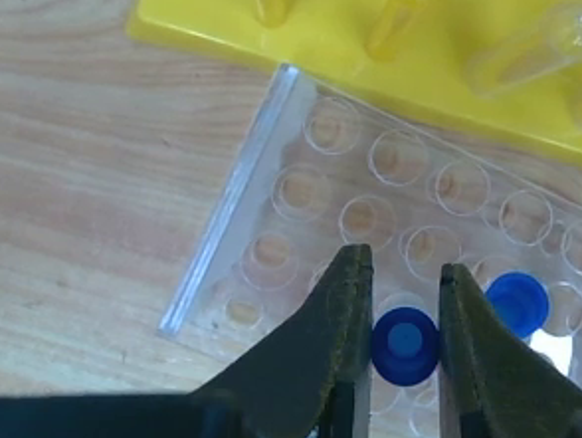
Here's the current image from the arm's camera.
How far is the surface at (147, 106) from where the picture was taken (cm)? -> 23.1
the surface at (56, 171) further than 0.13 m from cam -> yep
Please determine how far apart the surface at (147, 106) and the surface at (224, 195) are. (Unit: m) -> 0.034
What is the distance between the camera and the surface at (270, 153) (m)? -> 0.231
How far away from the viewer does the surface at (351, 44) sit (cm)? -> 21.6
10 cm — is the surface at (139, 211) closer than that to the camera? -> nope
